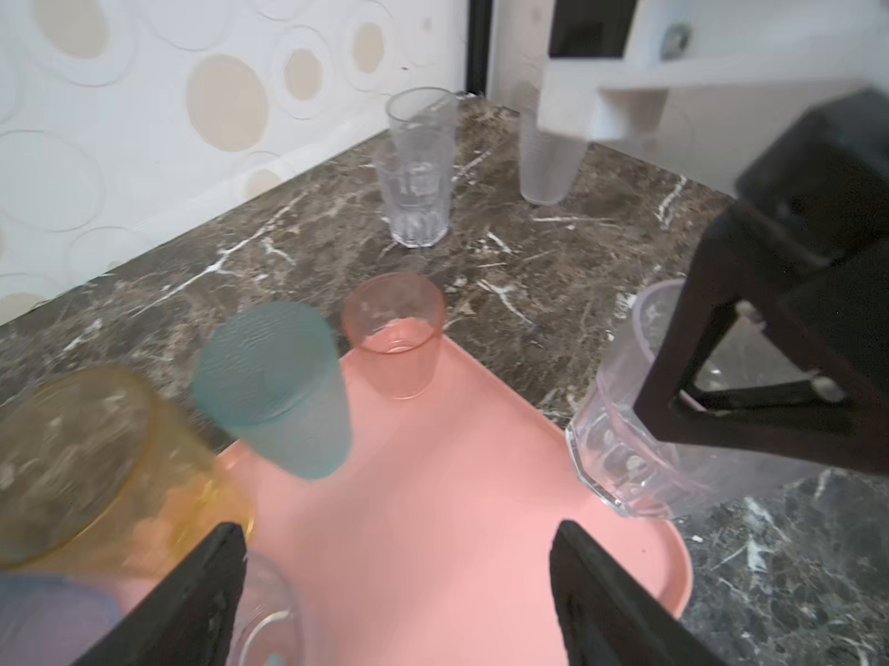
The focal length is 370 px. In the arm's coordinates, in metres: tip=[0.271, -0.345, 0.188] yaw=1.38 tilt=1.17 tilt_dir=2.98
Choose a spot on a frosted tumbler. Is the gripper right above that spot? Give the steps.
Frosted tumbler: at (268, 382)
Where the gripper would land: (417, 621)
Offset right in the picture ≈ -0.073 m
Offset up in the picture ≈ 0.091 m
Picture right, in the arm's axes = (cos(yaw), sin(yaw)) = (cos(1.38), sin(1.38)) = (0.190, 0.982)
Picture up, in the arm's axes = (-sin(yaw), cos(yaw)) = (-0.982, 0.190)
Move = offset right · picture right + offset up · picture up = -0.073 · (0.190, 0.982) + 0.091 · (-0.982, 0.190) = (-0.103, -0.054) m
New position = tip + move = (0.271, -0.345) + (-0.103, -0.054) = (0.168, -0.399) m
Distance to move = √((-0.103)² + (-0.054)²) = 0.116 m
Lined up (within 0.02 m)? 0.116 ≥ 0.02, so no
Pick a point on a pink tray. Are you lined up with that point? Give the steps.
Pink tray: at (408, 544)
Where the gripper would land: (417, 621)
Offset right in the picture ≈ -0.005 m
Offset up in the picture ≈ 0.040 m
Picture right, in the arm's axes = (cos(yaw), sin(yaw)) = (cos(1.38), sin(1.38)) = (0.190, 0.982)
Picture up, in the arm's axes = (-sin(yaw), cos(yaw)) = (-0.982, 0.190)
Move = offset right · picture right + offset up · picture up = -0.005 · (0.190, 0.982) + 0.040 · (-0.982, 0.190) = (-0.040, 0.003) m
New position = tip + move = (0.271, -0.345) + (-0.040, 0.003) = (0.231, -0.342) m
Distance to move = √((-0.040)² + 0.003²) = 0.040 m
Lined up (within 0.02 m)? 0.040 ≥ 0.02, so no
